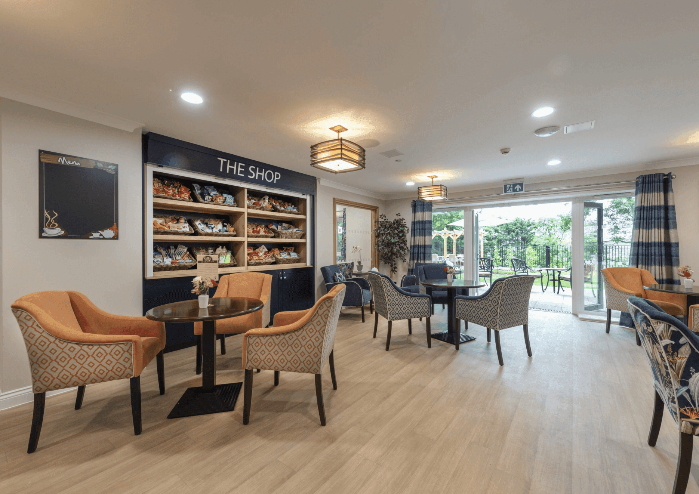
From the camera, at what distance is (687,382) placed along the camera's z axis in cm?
145

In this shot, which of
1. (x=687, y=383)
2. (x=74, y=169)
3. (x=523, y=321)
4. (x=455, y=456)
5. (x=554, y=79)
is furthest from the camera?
(x=523, y=321)

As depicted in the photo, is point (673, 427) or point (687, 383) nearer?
point (687, 383)

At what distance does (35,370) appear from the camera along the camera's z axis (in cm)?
187

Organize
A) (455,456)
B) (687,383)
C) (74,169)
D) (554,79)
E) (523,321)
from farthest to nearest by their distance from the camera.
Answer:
(523,321)
(74,169)
(554,79)
(455,456)
(687,383)

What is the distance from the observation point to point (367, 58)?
6.56 ft

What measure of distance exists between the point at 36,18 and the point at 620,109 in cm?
422

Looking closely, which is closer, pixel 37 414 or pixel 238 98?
pixel 37 414

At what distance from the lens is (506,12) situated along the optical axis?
63.5 inches

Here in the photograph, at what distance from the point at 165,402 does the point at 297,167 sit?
355 cm

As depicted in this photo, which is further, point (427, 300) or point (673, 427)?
point (427, 300)

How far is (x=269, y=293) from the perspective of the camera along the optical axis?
3279 millimetres

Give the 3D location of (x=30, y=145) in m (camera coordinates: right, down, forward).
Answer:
(-2.63, -0.84, 2.54)

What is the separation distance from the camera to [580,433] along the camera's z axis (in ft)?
6.66

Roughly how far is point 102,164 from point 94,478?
8.56 feet

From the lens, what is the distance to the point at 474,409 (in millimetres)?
2332

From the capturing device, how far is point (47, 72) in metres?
2.16

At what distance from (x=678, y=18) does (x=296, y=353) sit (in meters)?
2.92

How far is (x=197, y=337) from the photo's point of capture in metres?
3.05

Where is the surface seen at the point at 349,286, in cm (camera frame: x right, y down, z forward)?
(0, 67, 524)

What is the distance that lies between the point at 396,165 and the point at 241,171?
2.25m

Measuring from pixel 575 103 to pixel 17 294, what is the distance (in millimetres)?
4874

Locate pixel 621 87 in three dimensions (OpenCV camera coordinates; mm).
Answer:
(2076, -1218, 2352)
